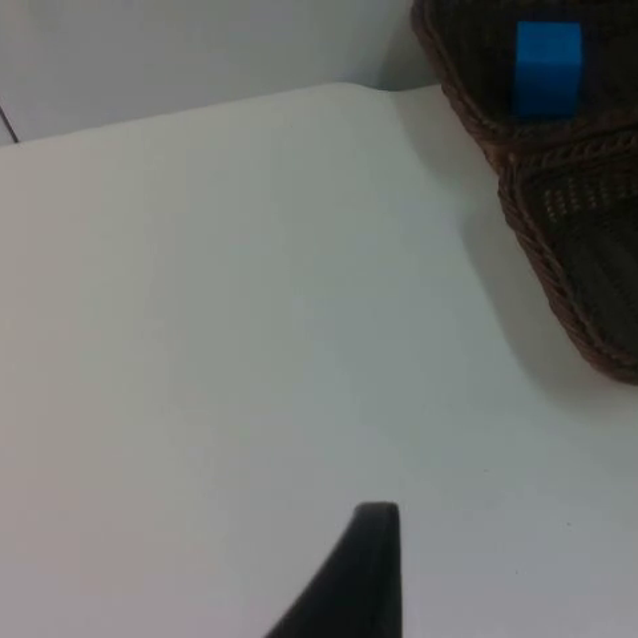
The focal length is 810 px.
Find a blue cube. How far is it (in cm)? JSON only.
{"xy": [548, 67], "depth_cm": 61.3}
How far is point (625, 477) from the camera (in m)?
0.49
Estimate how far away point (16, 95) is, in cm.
62.8
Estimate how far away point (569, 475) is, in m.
0.50
